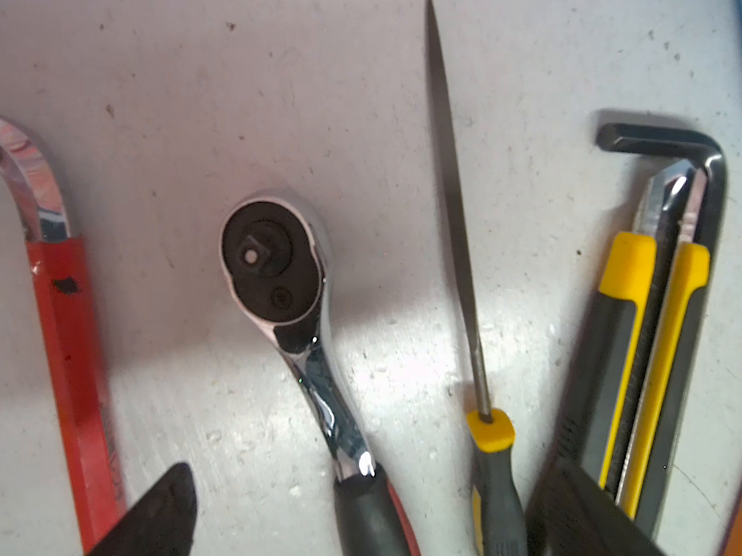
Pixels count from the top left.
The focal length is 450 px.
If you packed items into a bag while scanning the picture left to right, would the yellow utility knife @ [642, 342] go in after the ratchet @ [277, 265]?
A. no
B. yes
B
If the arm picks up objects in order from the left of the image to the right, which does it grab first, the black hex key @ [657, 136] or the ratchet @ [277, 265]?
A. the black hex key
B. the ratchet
B
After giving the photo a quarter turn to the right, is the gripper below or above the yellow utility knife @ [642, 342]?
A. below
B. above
B
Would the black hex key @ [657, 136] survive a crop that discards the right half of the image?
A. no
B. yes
A
